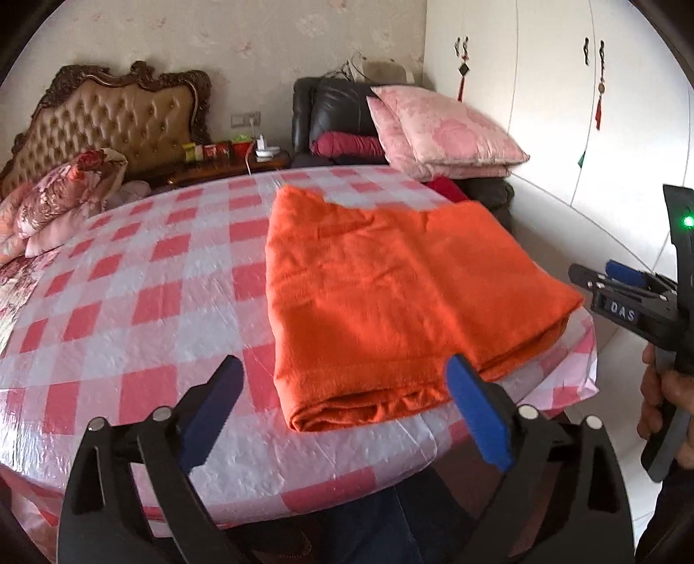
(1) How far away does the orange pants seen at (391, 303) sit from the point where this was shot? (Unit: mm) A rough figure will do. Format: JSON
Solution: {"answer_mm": 205}
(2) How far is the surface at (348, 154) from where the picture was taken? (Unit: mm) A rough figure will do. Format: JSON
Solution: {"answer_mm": 1001}
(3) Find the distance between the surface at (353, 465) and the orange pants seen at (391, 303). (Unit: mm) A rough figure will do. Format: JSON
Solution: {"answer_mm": 121}
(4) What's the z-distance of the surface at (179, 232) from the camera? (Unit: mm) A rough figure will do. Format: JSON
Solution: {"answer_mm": 322}
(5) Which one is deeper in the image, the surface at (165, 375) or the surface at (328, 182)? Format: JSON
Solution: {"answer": "surface at (328, 182)"}
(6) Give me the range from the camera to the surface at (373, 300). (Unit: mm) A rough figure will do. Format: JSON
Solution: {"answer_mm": 208}
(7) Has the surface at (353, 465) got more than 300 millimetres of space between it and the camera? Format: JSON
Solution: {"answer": false}
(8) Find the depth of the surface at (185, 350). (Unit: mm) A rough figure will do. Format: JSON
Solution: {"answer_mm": 182}
